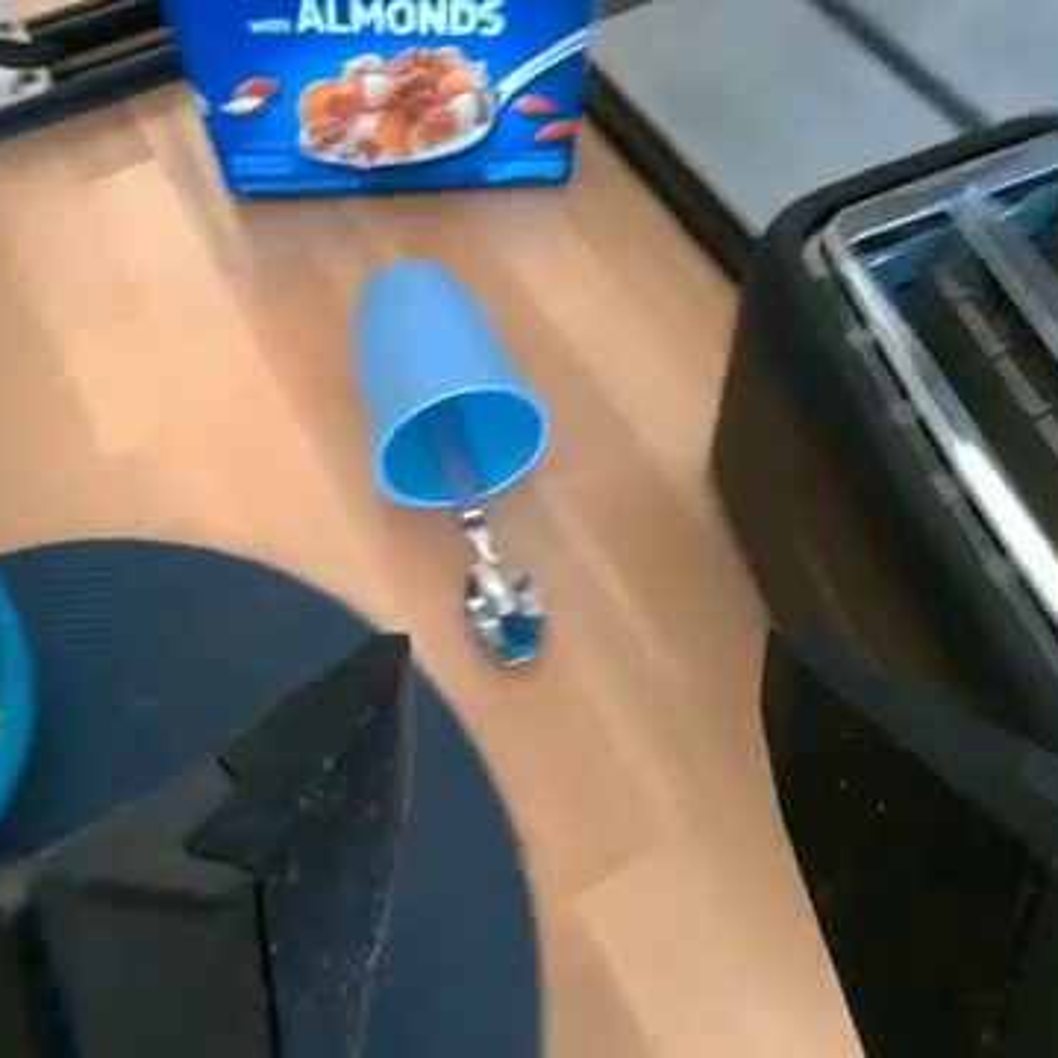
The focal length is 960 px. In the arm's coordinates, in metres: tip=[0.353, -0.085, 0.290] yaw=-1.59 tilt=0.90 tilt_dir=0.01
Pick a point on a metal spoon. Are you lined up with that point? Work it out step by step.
Metal spoon: at (495, 598)
Where the gripper would land if it went straight down: (536, 968)
Gap right in the picture: about -0.016 m
Gap up in the picture: about 0.147 m
Picture right, in the arm's axes = (cos(yaw), sin(yaw)) = (cos(-1.59), sin(-1.59)) = (-0.019, -1.000)
Picture up, in the arm's axes = (-sin(yaw), cos(yaw)) = (1.000, -0.019)
Move = gap right * picture right + gap up * picture up = -0.016 * (-0.019, -1.000) + 0.147 * (1.000, -0.019) = (0.147, 0.013) m
Target = tip + move = (0.353, -0.085) + (0.147, 0.013) = (0.500, -0.072) m
Distance to move = sqrt(0.147^2 + 0.013^2) = 0.148 m
Lined up (within 0.02 m)? 0.148 >= 0.02, so no
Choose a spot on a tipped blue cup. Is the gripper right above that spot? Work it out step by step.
Tipped blue cup: at (445, 389)
Where the gripper would land if it went straight down: (536, 968)
Gap right in the picture: about -0.035 m
Gap up in the picture: about 0.208 m
Picture right, in the arm's axes = (cos(yaw), sin(yaw)) = (cos(-1.59), sin(-1.59)) = (-0.019, -1.000)
Picture up, in the arm's axes = (-sin(yaw), cos(yaw)) = (1.000, -0.019)
Move = gap right * picture right + gap up * picture up = -0.035 * (-0.019, -1.000) + 0.208 * (1.000, -0.019) = (0.209, 0.031) m
Target = tip + move = (0.353, -0.085) + (0.209, 0.031) = (0.562, -0.054) m
Distance to move = sqrt(0.209^2 + 0.031^2) = 0.211 m
Lined up (within 0.02 m)? 0.211 >= 0.02, so no
